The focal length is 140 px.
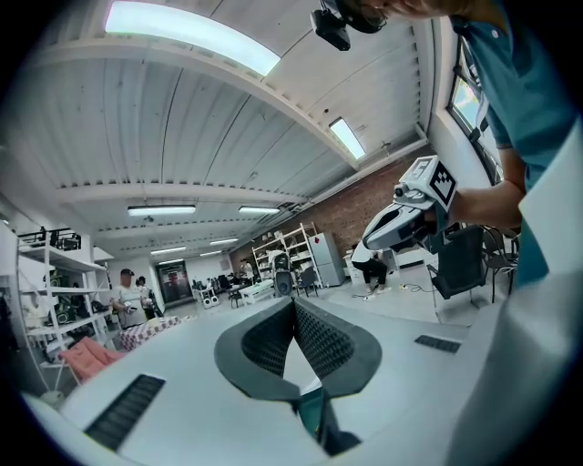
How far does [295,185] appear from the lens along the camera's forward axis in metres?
5.059

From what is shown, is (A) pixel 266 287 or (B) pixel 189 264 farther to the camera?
(B) pixel 189 264

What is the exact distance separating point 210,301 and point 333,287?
22.386 ft

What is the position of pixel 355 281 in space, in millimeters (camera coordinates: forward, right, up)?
(4729, 2343, -1911)

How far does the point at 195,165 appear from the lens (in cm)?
245.2

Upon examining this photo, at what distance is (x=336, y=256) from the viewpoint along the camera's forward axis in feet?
18.187

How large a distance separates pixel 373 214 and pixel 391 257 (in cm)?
171.9

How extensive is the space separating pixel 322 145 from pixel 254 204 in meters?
3.413

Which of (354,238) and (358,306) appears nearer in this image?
(358,306)

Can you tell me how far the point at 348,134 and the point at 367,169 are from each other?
268.7 cm

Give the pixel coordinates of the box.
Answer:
(313, 412)

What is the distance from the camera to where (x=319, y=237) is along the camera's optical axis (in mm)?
5426

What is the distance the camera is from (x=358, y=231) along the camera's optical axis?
5204mm

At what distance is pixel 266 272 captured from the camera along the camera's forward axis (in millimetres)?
7264

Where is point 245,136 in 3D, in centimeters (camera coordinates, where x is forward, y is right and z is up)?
(231.2, -94.7, 186.5)

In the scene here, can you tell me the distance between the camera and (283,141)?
9.080 ft

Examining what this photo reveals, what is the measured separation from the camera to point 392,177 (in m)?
4.173

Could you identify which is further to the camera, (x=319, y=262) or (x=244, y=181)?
(x=319, y=262)
